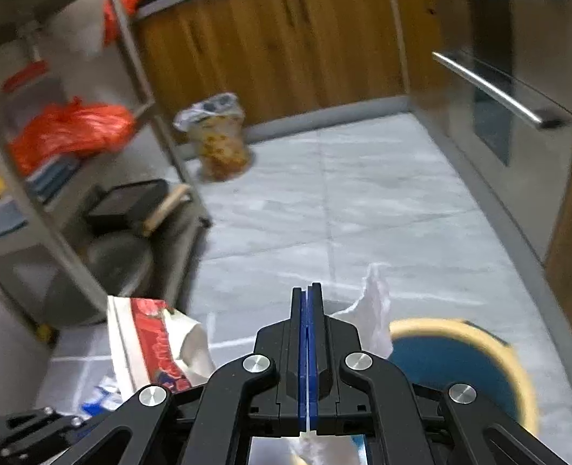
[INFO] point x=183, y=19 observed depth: 113 centimetres
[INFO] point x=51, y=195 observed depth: 47 centimetres
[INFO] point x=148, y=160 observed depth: 140 centimetres
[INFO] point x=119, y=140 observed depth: 61 centimetres
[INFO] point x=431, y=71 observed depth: 92 centimetres
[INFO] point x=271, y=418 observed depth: 7 centimetres
